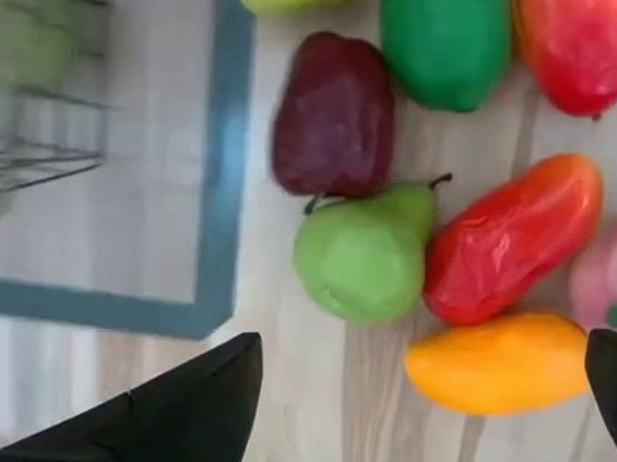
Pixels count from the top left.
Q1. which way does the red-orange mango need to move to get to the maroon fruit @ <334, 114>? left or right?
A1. Left

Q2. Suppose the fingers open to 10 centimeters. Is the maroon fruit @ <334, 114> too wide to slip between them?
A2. No

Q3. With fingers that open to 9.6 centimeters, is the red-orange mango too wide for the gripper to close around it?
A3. No

